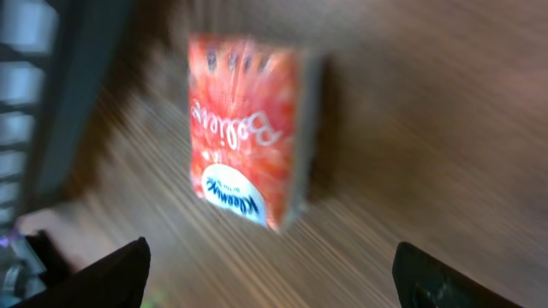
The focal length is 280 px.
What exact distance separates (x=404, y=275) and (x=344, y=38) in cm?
9.1

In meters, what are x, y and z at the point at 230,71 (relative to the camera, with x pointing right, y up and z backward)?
(-0.016, 0.031, -0.106)

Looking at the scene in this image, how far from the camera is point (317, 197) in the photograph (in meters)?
0.135

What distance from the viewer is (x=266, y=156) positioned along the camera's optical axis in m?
0.107

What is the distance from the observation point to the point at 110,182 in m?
0.222

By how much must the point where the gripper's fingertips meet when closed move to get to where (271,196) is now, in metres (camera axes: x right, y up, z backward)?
(0.000, 0.017, -0.017)

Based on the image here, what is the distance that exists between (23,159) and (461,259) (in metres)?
0.265

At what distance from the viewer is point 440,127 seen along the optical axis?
0.103 m

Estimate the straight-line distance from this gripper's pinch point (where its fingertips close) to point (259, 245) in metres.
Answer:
0.067

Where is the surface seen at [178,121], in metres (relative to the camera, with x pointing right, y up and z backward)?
(-0.057, 0.019, -0.169)

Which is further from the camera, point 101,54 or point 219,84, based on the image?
point 101,54

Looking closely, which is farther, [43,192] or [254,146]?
[43,192]

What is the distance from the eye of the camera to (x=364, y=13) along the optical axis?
108 millimetres

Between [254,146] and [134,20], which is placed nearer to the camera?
[254,146]

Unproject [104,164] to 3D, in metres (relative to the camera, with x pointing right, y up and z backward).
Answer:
(-0.133, -0.009, -0.220)

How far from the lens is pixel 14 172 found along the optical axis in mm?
196

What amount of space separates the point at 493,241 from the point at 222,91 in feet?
0.386

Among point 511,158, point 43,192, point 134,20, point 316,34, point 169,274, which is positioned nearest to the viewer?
point 511,158

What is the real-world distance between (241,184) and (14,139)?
16.2 cm

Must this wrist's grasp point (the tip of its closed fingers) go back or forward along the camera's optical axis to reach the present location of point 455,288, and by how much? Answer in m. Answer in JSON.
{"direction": "back", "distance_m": 0.030}

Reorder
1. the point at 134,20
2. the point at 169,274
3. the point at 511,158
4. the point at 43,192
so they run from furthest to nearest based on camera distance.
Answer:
the point at 43,192 → the point at 169,274 → the point at 134,20 → the point at 511,158

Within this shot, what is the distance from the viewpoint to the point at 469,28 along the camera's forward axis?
9.3 centimetres

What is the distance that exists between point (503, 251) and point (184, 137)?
162 millimetres

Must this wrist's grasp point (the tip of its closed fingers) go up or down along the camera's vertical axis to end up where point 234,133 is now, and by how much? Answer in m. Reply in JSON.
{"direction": "up", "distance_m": 0.042}

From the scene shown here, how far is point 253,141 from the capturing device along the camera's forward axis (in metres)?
0.107

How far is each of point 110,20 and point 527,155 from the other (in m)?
0.204

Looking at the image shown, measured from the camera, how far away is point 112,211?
22.9cm
